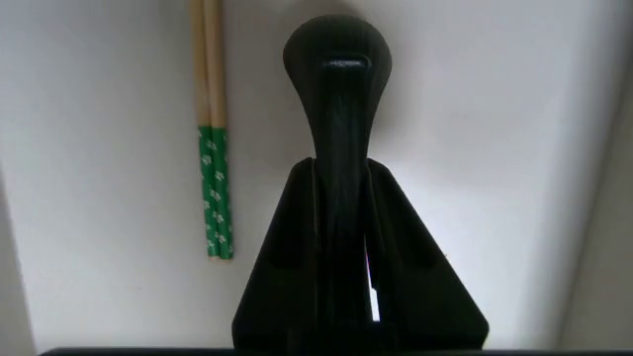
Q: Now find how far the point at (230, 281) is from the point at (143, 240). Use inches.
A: approx. 2.3 inches
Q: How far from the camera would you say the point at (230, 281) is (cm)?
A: approx. 20.4 centimetres
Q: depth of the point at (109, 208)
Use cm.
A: approx. 18.6 centimetres
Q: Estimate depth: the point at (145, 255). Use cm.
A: approx. 19.7 centimetres
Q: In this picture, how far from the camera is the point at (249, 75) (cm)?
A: approx. 16.3 centimetres
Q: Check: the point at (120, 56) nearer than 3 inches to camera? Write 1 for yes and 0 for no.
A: 0
